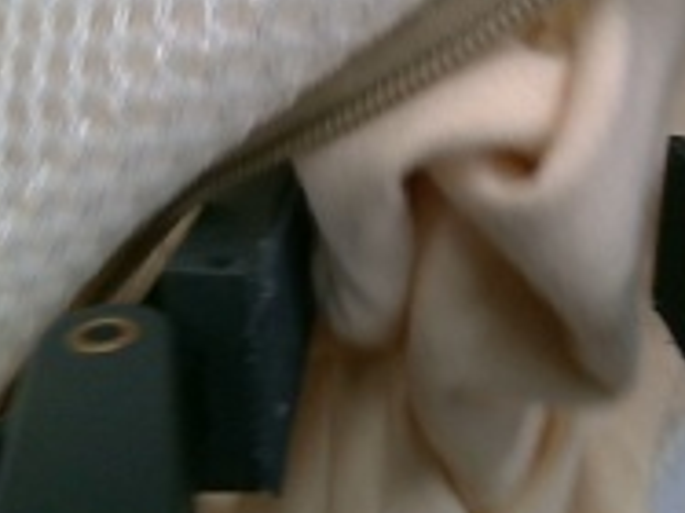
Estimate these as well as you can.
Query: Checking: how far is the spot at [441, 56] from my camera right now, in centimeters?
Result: 7.4 centimeters
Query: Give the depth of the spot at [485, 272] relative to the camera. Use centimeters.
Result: 8.8 centimeters
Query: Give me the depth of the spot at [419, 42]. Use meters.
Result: 0.073 meters
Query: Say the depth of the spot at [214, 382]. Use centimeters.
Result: 7.4 centimeters
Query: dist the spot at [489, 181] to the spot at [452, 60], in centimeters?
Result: 1.3 centimeters
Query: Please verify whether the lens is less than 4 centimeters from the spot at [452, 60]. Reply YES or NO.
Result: NO
